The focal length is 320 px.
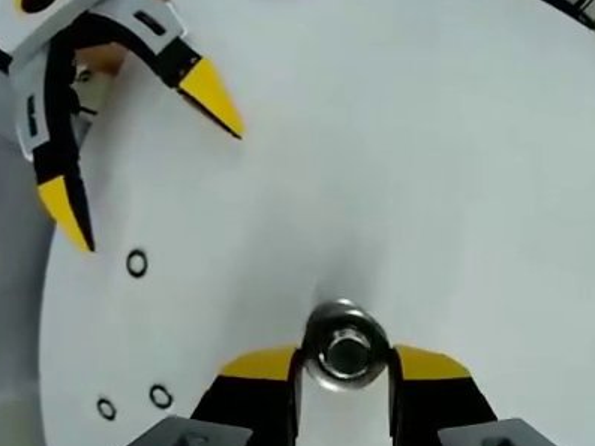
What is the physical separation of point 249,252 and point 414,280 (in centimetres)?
10.1

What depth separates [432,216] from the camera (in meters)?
0.187

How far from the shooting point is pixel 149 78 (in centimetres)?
22.0

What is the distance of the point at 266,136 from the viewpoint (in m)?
0.203

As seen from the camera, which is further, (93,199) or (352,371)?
(93,199)

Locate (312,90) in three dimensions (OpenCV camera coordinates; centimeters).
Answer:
(0.9, -9.1, 20.6)

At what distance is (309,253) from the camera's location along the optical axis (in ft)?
0.619

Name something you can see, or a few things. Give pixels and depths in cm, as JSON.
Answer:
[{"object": "large washer", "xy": [346, 346], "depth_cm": 12.3}]

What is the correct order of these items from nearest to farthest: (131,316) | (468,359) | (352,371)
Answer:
1. (352,371)
2. (468,359)
3. (131,316)

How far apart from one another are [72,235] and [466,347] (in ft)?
0.816

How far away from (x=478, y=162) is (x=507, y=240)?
0.058 meters

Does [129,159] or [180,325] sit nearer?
[180,325]

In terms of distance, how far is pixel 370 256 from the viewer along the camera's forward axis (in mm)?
186

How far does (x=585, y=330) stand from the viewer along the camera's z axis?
0.531 feet

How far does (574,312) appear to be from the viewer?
166 millimetres

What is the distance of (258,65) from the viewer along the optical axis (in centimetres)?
21.3

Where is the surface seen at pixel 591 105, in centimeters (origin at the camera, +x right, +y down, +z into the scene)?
(27.7, -11.1, 18.9)

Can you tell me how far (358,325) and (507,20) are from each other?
0.305 m
